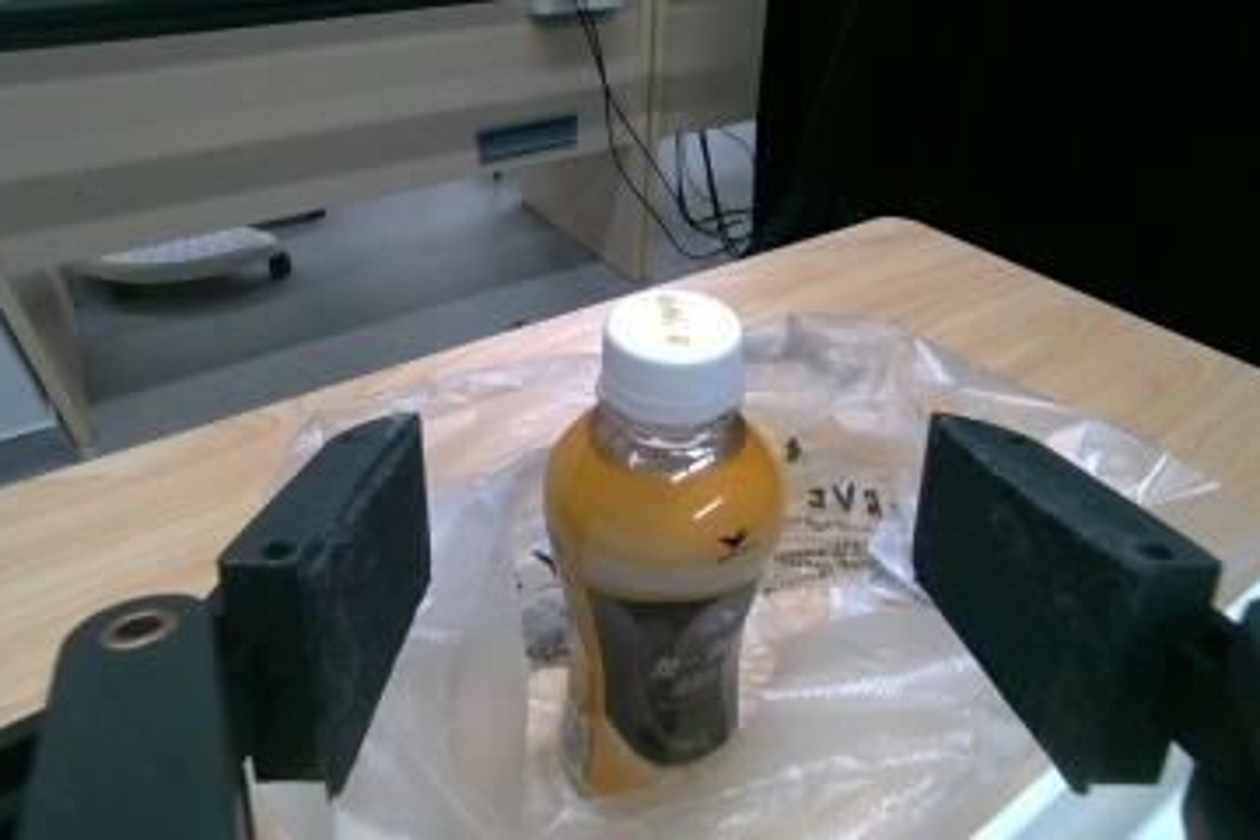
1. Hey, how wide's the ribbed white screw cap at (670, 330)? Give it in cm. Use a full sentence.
The physical width of the ribbed white screw cap at (670, 330) comes out to 2.8 centimeters.
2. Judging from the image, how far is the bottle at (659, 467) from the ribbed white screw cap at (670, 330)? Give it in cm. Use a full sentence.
Measured in 3D, the distance from the bottle at (659, 467) to the ribbed white screw cap at (670, 330) is 3.0 centimeters.
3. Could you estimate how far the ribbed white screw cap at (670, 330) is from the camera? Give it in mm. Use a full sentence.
The distance from the camera to the ribbed white screw cap at (670, 330) is 157 millimeters.
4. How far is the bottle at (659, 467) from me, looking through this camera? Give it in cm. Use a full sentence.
Measured from the camera, the bottle at (659, 467) is 16.4 centimeters away.
